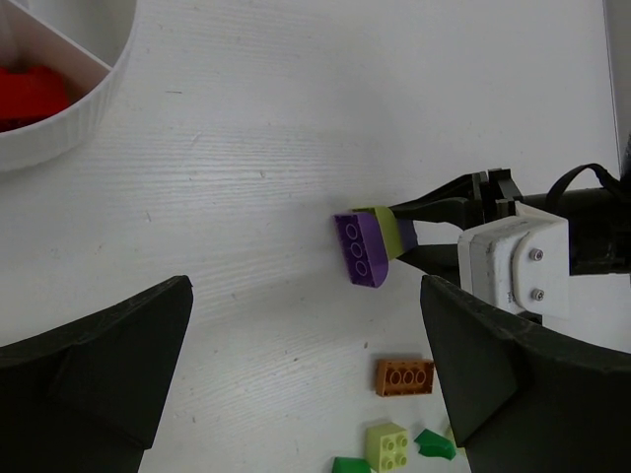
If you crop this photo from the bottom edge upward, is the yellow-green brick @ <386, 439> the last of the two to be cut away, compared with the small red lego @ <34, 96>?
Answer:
no
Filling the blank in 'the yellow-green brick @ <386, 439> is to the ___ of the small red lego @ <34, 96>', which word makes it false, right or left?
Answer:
left
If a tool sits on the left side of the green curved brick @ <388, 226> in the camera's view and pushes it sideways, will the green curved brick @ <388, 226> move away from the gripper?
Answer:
yes
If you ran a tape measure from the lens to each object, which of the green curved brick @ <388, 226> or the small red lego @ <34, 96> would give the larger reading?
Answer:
the green curved brick
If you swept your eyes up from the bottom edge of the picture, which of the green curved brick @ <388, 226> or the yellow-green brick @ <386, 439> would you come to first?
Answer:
the yellow-green brick
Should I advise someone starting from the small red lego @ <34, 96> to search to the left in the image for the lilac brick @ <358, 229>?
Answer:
no
